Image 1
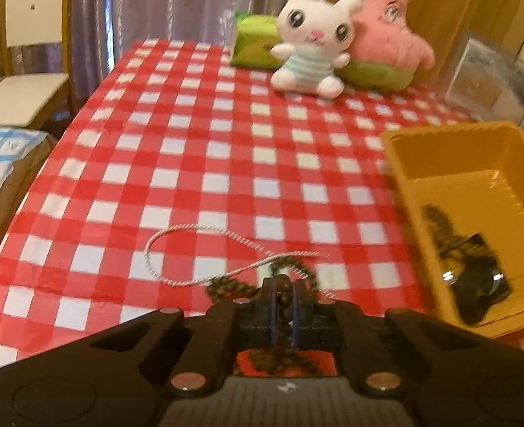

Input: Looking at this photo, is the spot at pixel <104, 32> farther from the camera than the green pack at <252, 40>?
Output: yes
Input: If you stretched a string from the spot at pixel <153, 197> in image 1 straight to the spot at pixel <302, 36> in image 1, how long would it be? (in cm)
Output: About 31.7 cm.
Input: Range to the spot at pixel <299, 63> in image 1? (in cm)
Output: Around 46.3 cm.
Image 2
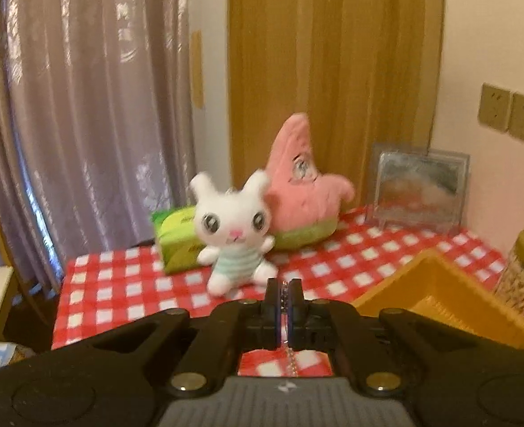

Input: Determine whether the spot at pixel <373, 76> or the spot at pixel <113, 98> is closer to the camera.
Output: The spot at pixel <373, 76> is nearer the lens.
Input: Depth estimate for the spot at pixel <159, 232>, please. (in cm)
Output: Looks like 53.2 cm.
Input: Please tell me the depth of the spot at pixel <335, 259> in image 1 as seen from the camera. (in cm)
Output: The camera is 29.8 cm from the spot at pixel <335, 259> in image 1.
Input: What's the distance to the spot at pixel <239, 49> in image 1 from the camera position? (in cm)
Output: It's roughly 49.9 cm from the lens.
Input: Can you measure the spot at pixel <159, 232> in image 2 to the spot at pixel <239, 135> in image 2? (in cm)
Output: 22.1 cm or so.
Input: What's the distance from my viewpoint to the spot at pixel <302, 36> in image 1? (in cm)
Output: Around 43.6 cm.
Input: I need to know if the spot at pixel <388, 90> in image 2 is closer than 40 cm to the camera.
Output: no
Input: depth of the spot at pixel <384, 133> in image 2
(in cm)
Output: About 67.8 cm.
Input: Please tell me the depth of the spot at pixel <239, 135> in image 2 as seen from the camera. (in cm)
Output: 58.5 cm, roughly.
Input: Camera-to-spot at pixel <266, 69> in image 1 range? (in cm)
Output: Roughly 53.8 cm from the viewpoint.
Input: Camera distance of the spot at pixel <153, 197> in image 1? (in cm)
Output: It's about 30.9 cm away.
